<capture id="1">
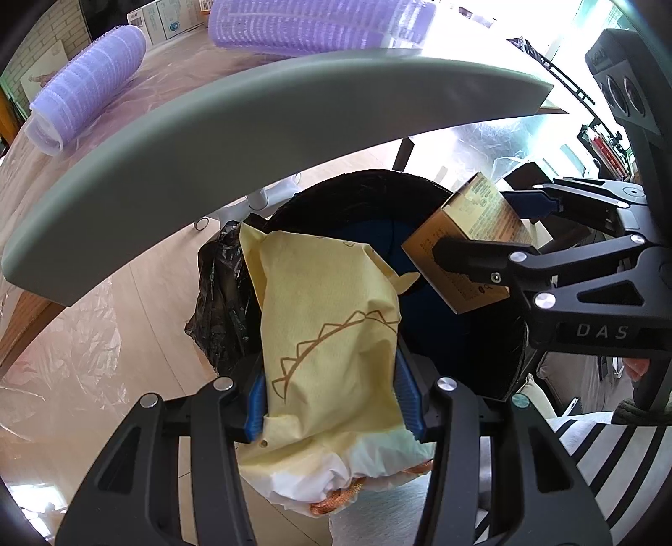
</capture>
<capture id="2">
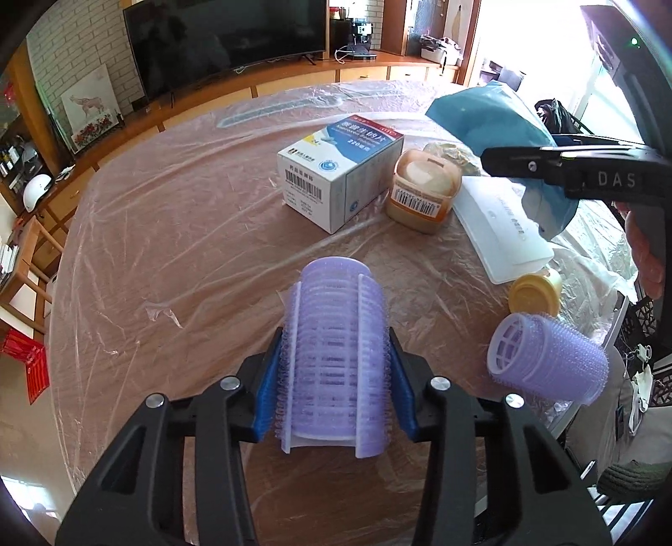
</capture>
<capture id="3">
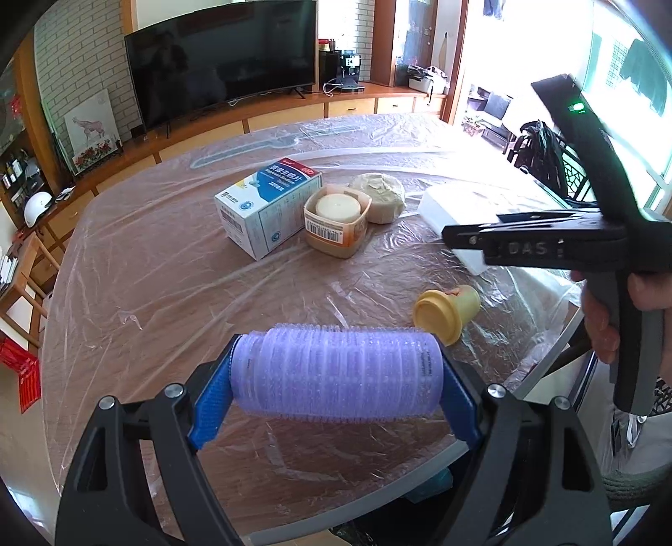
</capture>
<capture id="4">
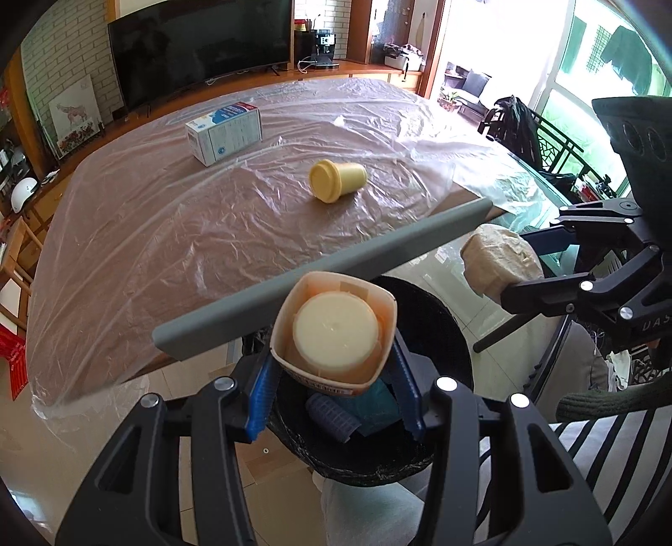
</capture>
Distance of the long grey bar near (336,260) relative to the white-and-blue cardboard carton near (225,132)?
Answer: 7.6 in
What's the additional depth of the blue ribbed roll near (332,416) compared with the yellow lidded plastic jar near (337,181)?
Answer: 5.5 in
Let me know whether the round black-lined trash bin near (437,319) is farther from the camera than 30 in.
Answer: No
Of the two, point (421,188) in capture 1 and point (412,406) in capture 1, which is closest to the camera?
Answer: Point (412,406) in capture 1
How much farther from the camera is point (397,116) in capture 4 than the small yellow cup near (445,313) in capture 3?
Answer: 7.9 in
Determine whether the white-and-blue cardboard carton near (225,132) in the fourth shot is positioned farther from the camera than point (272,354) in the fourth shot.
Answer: Yes
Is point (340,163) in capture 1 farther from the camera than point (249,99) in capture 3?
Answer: No
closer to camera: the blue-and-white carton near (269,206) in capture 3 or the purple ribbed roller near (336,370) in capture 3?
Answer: The purple ribbed roller
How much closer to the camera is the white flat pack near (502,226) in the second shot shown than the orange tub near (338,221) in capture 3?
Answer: 1.6 in
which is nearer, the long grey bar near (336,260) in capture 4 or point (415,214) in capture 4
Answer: The long grey bar near (336,260) in capture 4
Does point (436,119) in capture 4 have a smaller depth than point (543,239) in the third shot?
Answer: No
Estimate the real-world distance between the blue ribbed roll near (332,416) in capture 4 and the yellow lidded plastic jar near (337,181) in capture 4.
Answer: 12.1 in
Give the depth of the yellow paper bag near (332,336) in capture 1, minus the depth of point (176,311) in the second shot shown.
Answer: -1.8 in
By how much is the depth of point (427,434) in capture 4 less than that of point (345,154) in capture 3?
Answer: 9.5 in
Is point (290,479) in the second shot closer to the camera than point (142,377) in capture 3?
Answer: Yes
